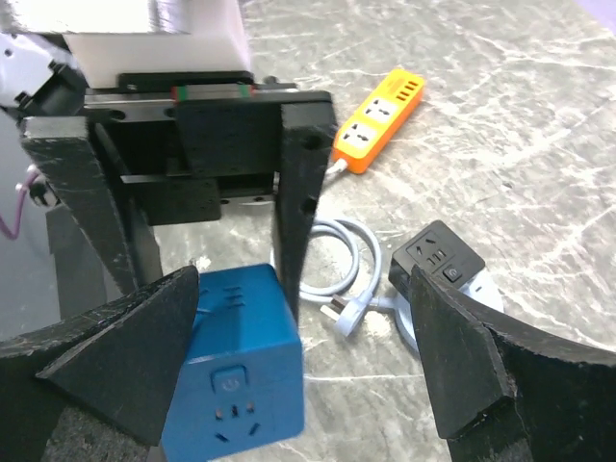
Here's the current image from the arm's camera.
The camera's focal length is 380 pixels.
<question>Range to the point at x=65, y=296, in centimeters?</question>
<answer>43.5 cm</answer>
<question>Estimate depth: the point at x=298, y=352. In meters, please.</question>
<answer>0.148 m</answer>
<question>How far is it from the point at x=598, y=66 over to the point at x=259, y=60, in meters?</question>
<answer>0.488 m</answer>
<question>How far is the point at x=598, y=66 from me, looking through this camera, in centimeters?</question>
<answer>52.2 cm</answer>
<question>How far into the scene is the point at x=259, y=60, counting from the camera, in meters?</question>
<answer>0.590 m</answer>
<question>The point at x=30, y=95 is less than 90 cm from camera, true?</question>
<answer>Yes</answer>
